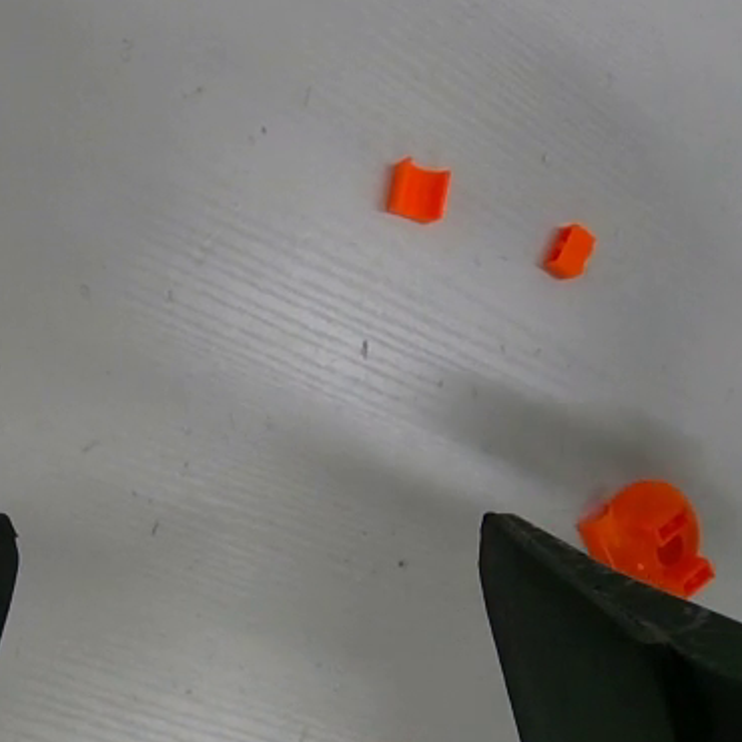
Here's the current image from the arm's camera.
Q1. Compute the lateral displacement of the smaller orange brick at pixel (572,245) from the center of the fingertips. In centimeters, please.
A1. right: 10.9cm

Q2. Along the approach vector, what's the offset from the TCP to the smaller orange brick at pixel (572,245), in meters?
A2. 0.141m

